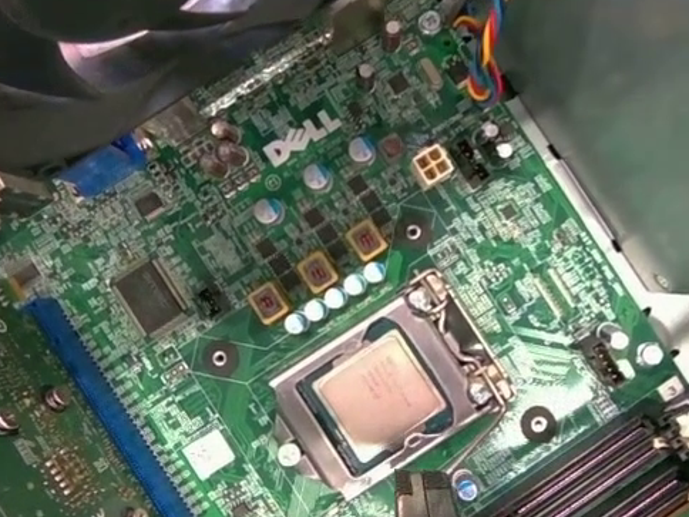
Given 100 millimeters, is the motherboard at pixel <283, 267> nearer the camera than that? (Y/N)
N
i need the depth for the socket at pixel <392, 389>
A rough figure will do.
179 millimeters
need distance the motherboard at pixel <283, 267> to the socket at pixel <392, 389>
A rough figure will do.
53 millimeters
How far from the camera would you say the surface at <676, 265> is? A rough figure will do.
164 millimeters
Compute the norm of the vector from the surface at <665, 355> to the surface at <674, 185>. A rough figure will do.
68 millimeters
